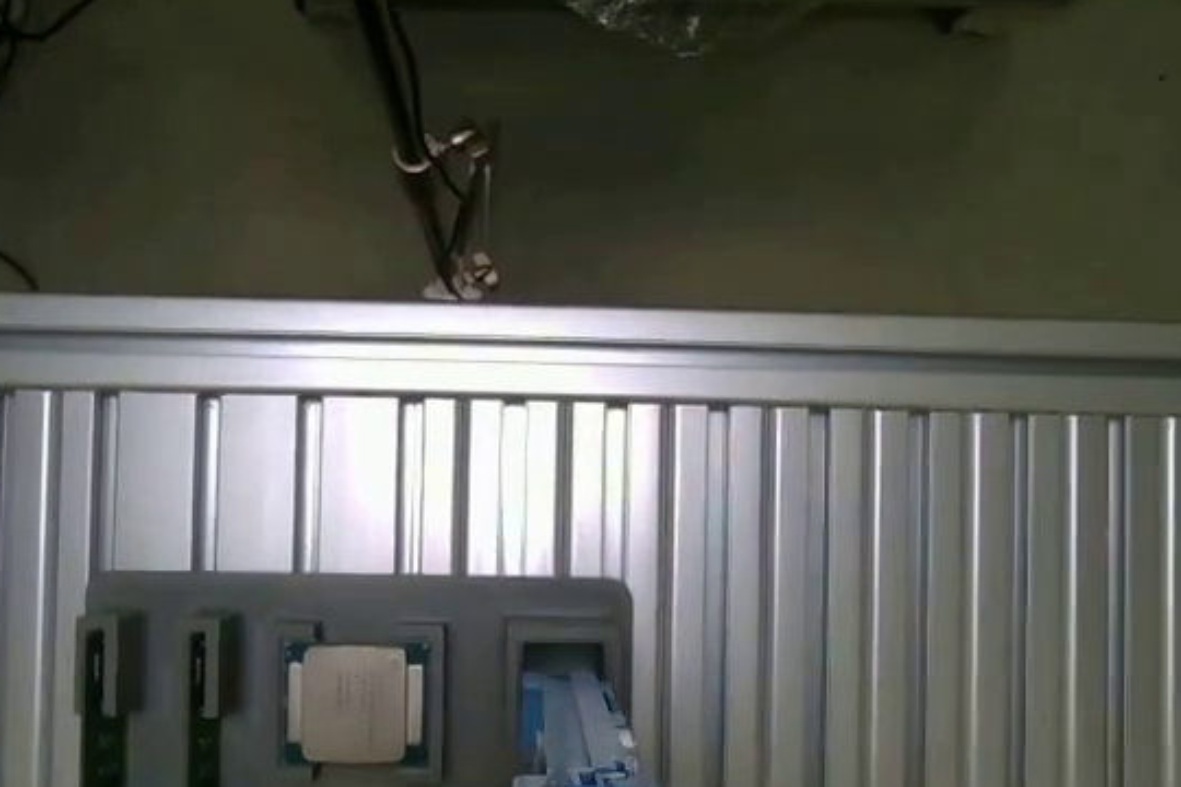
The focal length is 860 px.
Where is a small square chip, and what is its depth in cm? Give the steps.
Location: (357, 705)
Endpoints: (285, 703), (423, 703)
Size in the image = 423 - 285 = 138 px
Actual size ≈ 4.9 cm
Distance from the camera = focal length · actual size / size in the image = 860 · 4.9 / 138 = 30.5 cm
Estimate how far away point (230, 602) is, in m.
0.320
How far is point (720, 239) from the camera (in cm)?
117.0
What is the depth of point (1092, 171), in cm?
120.2
